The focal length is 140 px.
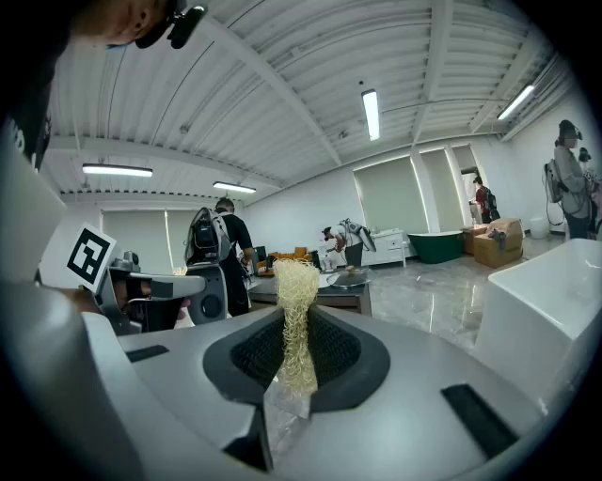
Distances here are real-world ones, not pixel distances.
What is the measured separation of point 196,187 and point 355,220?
428.9 centimetres

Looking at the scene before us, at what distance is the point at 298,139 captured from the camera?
7.772 feet

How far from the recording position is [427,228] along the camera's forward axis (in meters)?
2.787

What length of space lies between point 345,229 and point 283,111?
2.086m

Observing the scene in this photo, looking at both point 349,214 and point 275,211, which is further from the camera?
point 275,211

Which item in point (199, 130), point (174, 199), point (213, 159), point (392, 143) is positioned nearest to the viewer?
point (199, 130)

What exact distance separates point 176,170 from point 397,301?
14.532ft

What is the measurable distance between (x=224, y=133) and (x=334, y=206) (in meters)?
2.987

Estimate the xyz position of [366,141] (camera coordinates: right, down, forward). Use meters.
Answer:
(1.470, -2.179, 2.680)

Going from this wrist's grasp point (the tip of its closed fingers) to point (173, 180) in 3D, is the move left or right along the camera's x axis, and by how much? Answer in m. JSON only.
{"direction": "left", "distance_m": 2.889}

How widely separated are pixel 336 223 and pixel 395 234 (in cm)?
153.8

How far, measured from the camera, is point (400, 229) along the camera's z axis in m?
3.090

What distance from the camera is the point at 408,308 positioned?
133.1 centimetres

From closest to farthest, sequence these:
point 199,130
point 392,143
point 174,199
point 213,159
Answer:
point 199,130 < point 213,159 < point 392,143 < point 174,199

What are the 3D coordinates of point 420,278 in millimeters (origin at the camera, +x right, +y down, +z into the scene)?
(1991, 680, 1905)

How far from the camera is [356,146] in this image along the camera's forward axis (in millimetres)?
2835

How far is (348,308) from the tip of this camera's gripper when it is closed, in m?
0.660

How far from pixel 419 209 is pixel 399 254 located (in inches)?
52.73

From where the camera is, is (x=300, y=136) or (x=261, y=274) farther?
(x=261, y=274)

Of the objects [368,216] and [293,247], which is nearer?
[368,216]

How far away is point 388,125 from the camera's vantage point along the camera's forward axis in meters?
2.122

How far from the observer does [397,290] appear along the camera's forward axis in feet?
5.966

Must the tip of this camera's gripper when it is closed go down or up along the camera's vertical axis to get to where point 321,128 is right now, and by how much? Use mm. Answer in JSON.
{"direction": "up", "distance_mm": 1962}

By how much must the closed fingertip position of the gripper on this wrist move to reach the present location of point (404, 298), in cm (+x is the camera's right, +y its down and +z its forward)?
(139.0, 75.6, 145.8)

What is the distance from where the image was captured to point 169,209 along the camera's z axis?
307.4 cm

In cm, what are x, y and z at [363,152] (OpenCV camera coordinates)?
(152.8, -209.0, 301.5)

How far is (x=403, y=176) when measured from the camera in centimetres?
292.2
